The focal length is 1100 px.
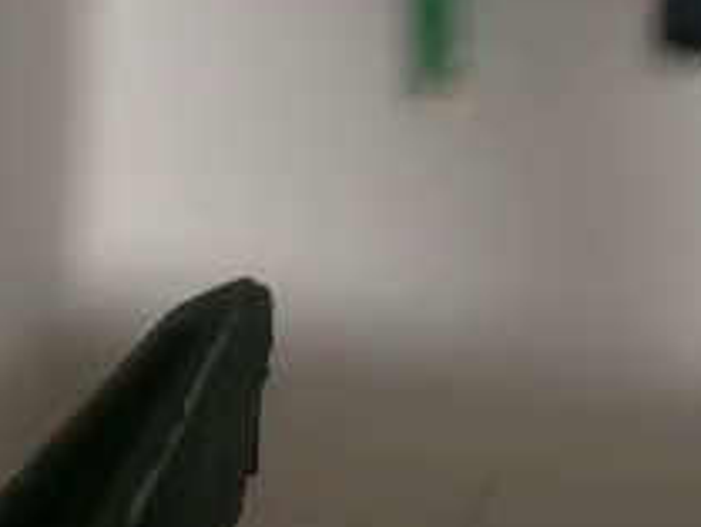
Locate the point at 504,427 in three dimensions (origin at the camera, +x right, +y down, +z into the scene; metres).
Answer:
(0.049, 0.052, 0.348)

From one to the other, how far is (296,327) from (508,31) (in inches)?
4.50

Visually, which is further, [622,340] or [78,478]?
[622,340]

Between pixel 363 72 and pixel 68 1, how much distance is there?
8.4 cm

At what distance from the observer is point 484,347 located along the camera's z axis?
349mm

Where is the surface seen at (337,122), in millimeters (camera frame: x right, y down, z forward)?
(-2, -44, 359)

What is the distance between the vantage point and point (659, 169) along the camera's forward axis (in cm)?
33.5

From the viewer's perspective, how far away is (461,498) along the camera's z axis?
0.352 meters

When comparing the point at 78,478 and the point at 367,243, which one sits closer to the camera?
the point at 78,478

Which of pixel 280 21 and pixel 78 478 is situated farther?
pixel 280 21

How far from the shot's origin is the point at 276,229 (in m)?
0.365

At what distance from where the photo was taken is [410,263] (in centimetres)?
35.5

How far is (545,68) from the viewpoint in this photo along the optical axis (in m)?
0.343

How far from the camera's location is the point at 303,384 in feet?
1.191

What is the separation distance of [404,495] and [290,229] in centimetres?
9.2

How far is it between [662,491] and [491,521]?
0.184 ft

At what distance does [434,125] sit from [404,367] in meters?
0.077

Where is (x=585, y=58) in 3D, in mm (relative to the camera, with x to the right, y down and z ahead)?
(73, -64, 340)

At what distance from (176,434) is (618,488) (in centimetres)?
26.2

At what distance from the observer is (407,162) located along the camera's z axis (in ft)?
1.163

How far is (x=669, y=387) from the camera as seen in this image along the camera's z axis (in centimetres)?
33.5
